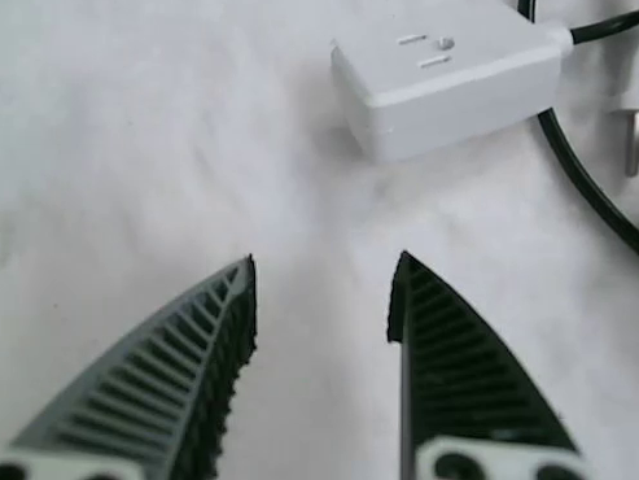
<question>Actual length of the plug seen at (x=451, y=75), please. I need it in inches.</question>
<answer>2.2</answer>
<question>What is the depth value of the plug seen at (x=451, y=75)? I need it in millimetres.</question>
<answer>119</answer>
